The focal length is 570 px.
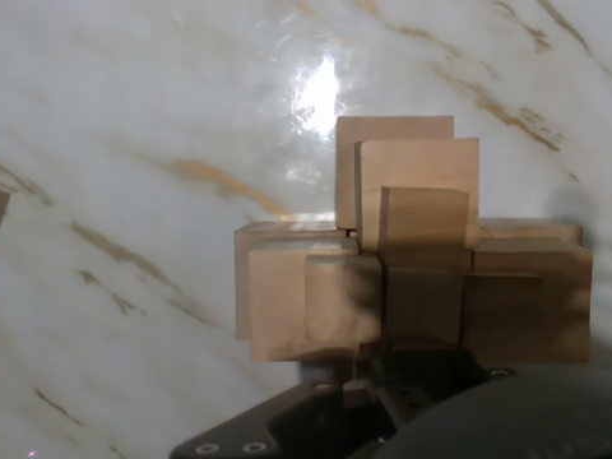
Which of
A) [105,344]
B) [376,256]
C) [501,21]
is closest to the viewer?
[376,256]

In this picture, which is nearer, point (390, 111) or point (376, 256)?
point (376, 256)

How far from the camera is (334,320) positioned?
0.22 metres

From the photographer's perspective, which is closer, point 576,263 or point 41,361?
point 576,263

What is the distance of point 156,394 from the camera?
0.37 m

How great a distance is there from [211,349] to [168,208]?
0.09 metres

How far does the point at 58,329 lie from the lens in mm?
370

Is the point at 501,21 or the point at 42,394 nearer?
the point at 501,21

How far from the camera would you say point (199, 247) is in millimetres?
361

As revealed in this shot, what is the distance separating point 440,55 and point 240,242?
164 mm

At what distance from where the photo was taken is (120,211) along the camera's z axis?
36.1 cm

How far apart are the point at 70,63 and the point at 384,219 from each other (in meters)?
0.24

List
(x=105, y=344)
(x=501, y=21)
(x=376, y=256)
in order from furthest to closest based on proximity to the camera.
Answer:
(x=105, y=344), (x=501, y=21), (x=376, y=256)

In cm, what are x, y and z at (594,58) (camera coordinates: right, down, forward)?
(17.0, -10.1, 33.8)

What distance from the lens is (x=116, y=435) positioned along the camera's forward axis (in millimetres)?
375

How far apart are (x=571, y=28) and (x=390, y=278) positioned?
21.9 centimetres

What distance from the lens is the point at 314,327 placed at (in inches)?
8.82

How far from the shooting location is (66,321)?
36.9cm

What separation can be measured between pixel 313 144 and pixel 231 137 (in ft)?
0.16

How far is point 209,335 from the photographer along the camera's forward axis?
1.201 feet

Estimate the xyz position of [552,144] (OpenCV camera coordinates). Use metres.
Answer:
(0.148, -0.051, 0.344)

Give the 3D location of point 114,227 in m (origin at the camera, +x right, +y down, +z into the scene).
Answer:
(-0.119, -0.001, 0.362)

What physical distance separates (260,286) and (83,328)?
0.17m
